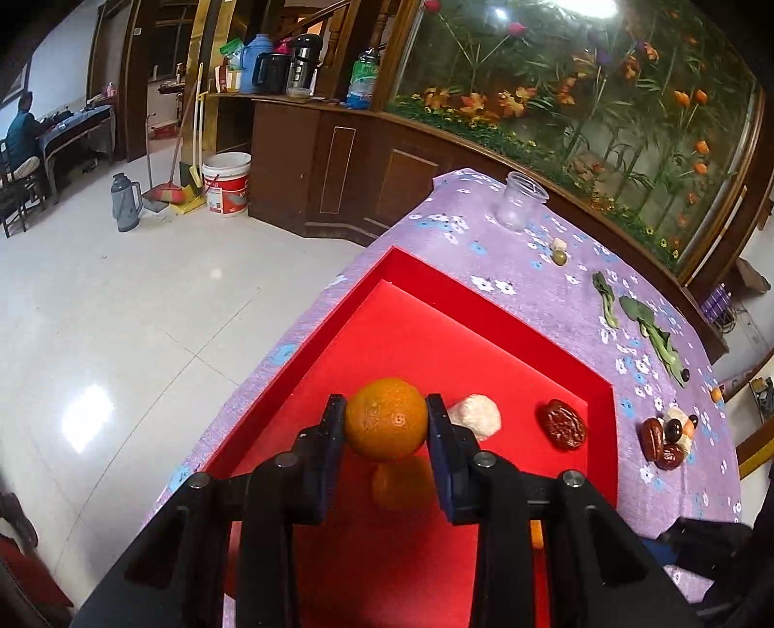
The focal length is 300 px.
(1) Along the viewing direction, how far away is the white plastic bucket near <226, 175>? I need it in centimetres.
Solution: ~132.2 centimetres
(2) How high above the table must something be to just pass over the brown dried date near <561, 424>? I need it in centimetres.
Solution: ~3.1 centimetres
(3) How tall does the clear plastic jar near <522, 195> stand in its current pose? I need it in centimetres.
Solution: ~7.9 centimetres
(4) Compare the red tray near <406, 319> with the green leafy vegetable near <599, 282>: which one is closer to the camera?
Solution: the red tray
